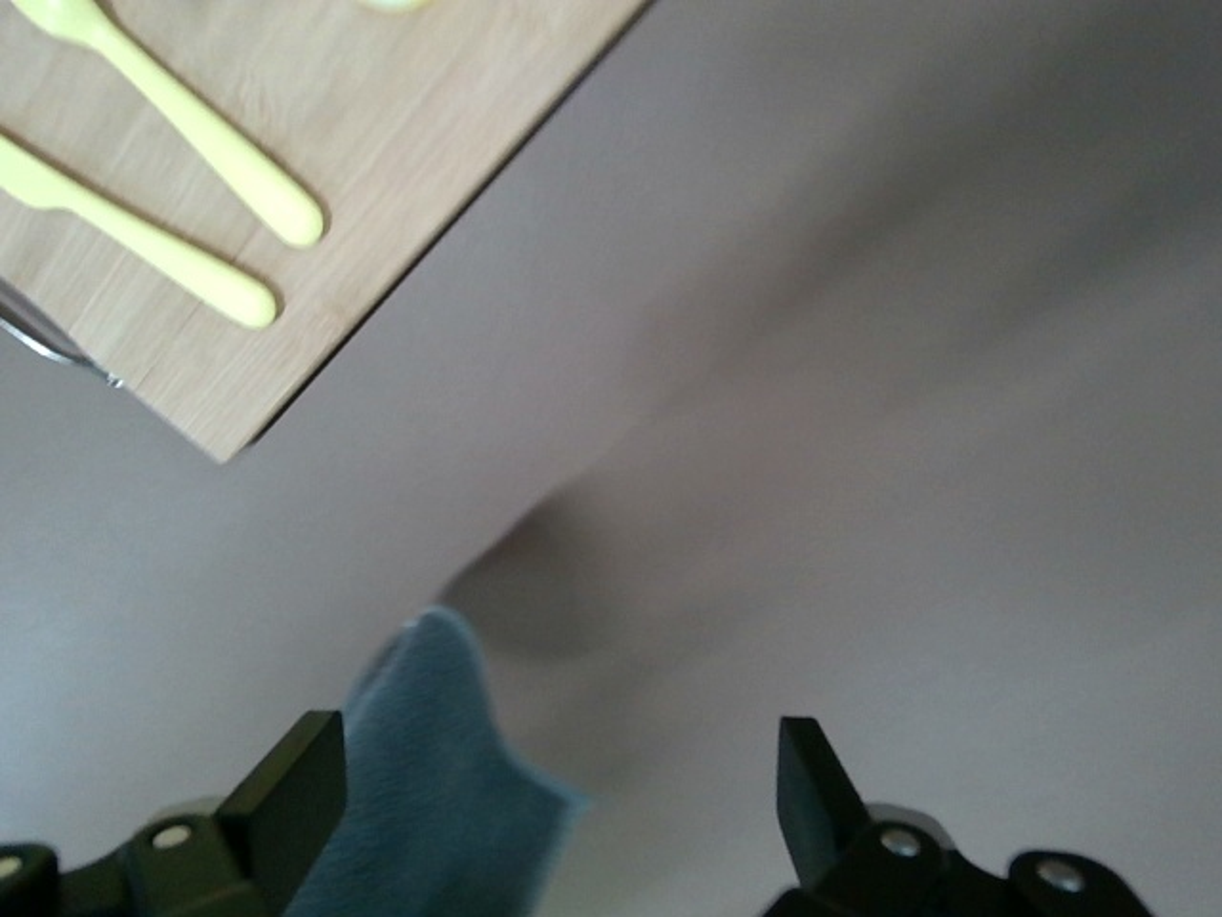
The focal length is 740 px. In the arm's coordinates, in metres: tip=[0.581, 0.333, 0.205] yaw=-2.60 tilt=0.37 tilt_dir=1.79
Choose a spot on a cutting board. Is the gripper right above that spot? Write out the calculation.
Cutting board: pixel (392, 113)
Going straight down, the gripper lands at: (639, 392)
Offset right in the picture ≈ -0.096 m
Offset up in the picture ≈ 0.121 m
Picture right, in the arm's axes = (cos(yaw), sin(yaw)) = (cos(-2.60), sin(-2.60)) = (-0.857, -0.516)
Picture up, in the arm's axes = (-sin(yaw), cos(yaw)) = (0.516, -0.857)
Move = offset right * picture right + offset up * picture up = -0.096 * (-0.857, -0.516) + 0.121 * (0.516, -0.857) = (0.145, -0.054) m
New position = tip + move = (0.581, 0.333) + (0.145, -0.054) = (0.726, 0.279) m
Distance to move = sqrt(0.145^2 + (-0.054)^2) = 0.155 m
Lined up (within 0.02 m)? 0.155 >= 0.02, so no
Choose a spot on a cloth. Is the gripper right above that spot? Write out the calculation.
Cloth: pixel (451, 830)
Going straight down, the gripper lands at: (639, 392)
Offset right in the picture ≈ -0.051 m
Offset up in the picture ≈ -0.096 m
Picture right, in the arm's axes = (cos(yaw), sin(yaw)) = (cos(-2.60), sin(-2.60)) = (-0.857, -0.516)
Picture up, in the arm's axes = (-sin(yaw), cos(yaw)) = (0.516, -0.857)
Move = offset right * picture right + offset up * picture up = -0.051 * (-0.857, -0.516) + (-0.096) * (0.516, -0.857) = (-0.006, 0.109) m
New position = tip + move = (0.581, 0.333) + (-0.006, 0.109) = (0.575, 0.442) m
Distance to move = sqrt((-0.006)^2 + 0.109^2) = 0.109 m
Lined up (within 0.02 m)? 0.109 >= 0.02, so no
